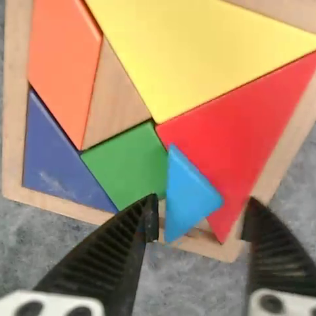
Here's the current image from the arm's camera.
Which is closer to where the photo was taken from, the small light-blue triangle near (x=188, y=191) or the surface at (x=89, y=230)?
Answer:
the small light-blue triangle near (x=188, y=191)
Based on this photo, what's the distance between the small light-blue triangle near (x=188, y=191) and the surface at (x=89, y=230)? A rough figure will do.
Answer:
70 mm
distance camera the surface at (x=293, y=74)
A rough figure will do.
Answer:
115 mm
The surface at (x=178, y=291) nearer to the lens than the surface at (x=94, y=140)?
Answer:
no
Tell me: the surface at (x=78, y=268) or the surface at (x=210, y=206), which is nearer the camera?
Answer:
the surface at (x=78, y=268)
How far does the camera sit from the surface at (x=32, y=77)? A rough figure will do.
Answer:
124 mm
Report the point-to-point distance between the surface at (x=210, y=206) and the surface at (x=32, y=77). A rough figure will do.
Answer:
94 mm
